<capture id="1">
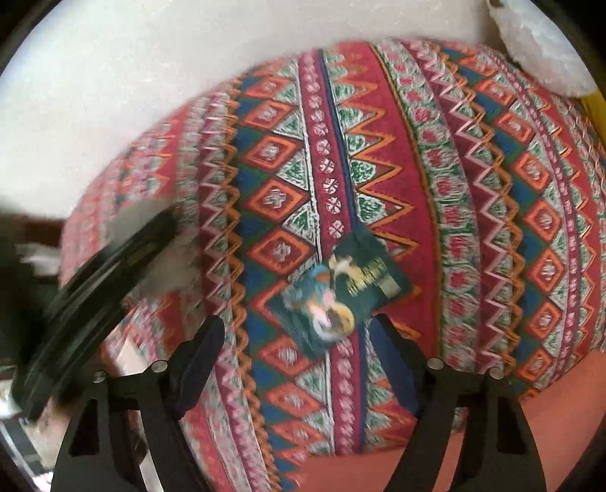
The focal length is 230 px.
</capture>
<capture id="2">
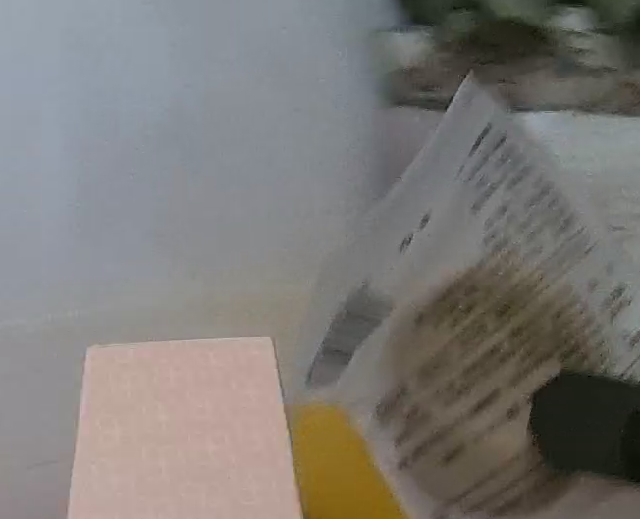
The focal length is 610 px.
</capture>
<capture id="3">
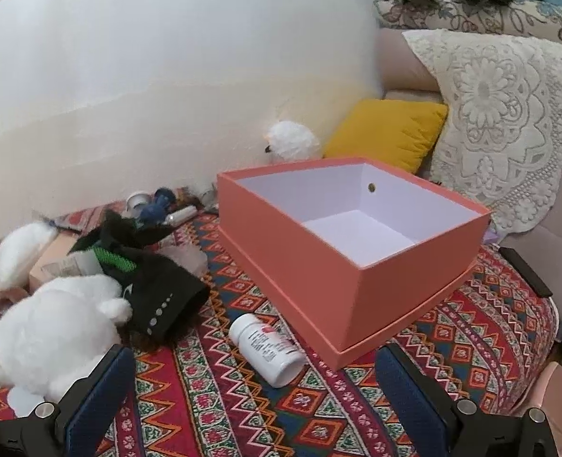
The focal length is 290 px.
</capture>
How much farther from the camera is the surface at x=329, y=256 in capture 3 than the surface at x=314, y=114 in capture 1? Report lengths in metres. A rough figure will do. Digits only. 0.08
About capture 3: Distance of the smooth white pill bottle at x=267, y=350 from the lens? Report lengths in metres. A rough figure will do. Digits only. 0.26
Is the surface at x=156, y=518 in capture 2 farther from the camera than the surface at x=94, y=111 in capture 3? no
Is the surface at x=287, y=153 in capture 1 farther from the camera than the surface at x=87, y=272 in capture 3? no
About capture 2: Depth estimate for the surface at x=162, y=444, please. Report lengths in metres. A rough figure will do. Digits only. 0.11
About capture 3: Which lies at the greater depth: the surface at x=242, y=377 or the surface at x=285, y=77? surface at x=285, y=77
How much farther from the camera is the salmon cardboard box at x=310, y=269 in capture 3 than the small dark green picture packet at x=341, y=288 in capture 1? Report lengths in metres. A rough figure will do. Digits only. 0.13
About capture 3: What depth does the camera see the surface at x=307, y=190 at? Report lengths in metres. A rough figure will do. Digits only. 0.62
